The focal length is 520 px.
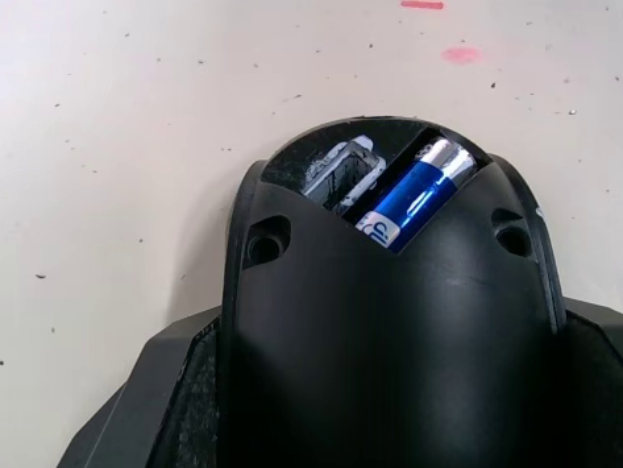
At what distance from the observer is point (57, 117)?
5.06 inches

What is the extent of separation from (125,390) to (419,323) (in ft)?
0.140

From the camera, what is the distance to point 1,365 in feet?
0.334

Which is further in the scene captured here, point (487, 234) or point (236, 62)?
point (236, 62)

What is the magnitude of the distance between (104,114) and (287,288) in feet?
0.246

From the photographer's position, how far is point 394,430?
0.073 meters

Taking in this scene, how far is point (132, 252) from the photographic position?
0.367 ft

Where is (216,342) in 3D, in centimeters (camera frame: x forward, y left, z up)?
(8.2, 1.5, -1.7)

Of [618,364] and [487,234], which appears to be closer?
[618,364]

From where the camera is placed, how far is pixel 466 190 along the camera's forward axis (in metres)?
0.092

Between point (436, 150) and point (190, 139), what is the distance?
59 millimetres

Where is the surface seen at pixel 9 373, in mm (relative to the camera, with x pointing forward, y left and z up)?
(101, 59, -27)

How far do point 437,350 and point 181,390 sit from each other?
3.8 cm

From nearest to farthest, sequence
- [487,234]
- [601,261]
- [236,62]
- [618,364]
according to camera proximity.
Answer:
[618,364], [487,234], [601,261], [236,62]

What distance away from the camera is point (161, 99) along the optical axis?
13.0cm

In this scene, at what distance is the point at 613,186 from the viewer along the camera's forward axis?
11.5 cm

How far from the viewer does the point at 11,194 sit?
0.119 m
